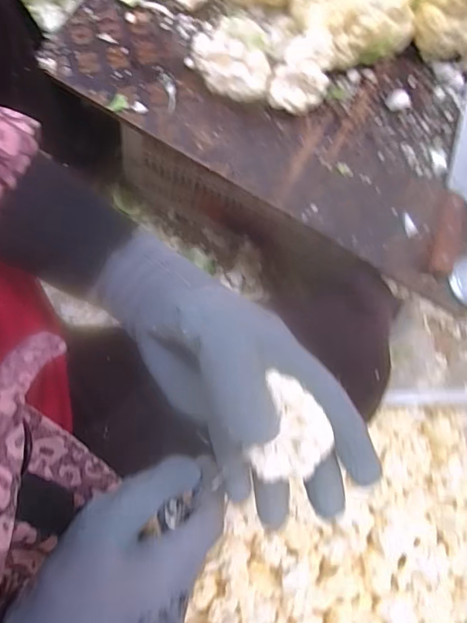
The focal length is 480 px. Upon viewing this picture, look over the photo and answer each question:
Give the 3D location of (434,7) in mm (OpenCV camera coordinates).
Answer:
(277, -436, 699)

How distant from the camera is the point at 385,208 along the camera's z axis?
0.709m

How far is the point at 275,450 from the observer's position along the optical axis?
0.944 feet

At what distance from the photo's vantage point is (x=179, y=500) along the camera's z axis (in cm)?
30.0

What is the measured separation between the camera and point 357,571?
2.377ft

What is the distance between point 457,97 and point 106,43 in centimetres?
53.8

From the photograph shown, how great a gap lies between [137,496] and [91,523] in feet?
0.101

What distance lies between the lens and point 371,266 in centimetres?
69.5

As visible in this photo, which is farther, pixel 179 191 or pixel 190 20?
pixel 179 191

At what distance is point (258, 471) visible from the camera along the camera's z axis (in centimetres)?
28.4

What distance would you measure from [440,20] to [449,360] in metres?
0.609

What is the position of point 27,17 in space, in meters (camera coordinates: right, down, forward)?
(-0.279, -0.397, 0.587)

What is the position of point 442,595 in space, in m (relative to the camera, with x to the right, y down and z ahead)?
(0.277, 0.386, 0.750)

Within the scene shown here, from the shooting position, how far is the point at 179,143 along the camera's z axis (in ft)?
2.165

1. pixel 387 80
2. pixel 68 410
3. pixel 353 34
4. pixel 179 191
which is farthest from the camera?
pixel 179 191

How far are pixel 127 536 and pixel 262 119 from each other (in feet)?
1.919

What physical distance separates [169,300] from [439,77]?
692 mm

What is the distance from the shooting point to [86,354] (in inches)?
17.45

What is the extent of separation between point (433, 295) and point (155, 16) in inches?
22.54

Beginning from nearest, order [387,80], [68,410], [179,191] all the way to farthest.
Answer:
[68,410], [387,80], [179,191]

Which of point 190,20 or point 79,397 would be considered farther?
point 190,20

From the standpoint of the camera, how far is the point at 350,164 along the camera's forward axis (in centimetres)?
71.5

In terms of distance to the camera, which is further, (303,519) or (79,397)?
(303,519)
